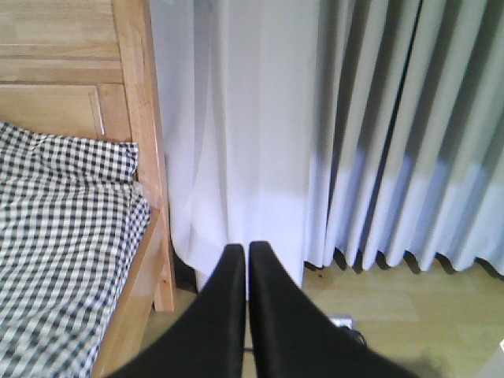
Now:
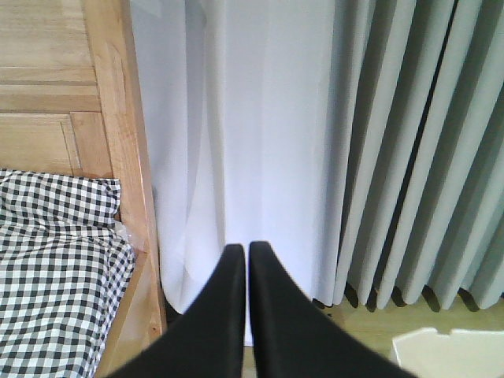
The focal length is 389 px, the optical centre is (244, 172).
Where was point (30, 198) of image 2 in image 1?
[63, 156]
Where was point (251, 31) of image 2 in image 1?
[250, 16]
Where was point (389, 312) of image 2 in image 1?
[374, 274]
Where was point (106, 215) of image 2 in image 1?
[126, 173]
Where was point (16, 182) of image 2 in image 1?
[51, 143]
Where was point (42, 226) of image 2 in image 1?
[73, 180]
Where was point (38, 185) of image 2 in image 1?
[69, 146]
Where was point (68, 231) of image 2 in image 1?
[94, 184]
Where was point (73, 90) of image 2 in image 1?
[100, 64]
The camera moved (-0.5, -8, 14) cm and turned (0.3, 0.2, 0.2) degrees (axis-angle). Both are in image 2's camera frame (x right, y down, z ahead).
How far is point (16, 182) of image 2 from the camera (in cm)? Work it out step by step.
Same point in image 1: (51, 143)
Lens distortion: small
Corrected for the turn = (51, 143) rotated by (-0.3, -0.2, -0.2) degrees = (49, 146)
Shift in y = 146 - 182 = -36 px
Pixels from centre = 146 - 172 = -26 px
Depth = (focal length × move down - pixels from centre × move ahead) / shift = (389 × (-8) - (-26) × 14) / (-36) = (-3112 - (-364)) / (-36) = -2748 / (-36) = 76.3 cm
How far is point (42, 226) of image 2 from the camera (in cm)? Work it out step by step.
Same point in image 1: (73, 180)
Lens distortion: small
Corrected for the turn = (73, 180) rotated by (-0.3, -0.2, -0.2) degrees = (71, 183)
Shift in y = 183 - 226 = -43 px
Pixels from centre = 183 - 172 = 11 px
Depth = (focal length × move down - pixels from centre × move ahead) / shift = (389 × (-8) - 11 × 14) / (-43) = (-3112 - 154) / (-43) = -3266 / (-43) = 76.0 cm
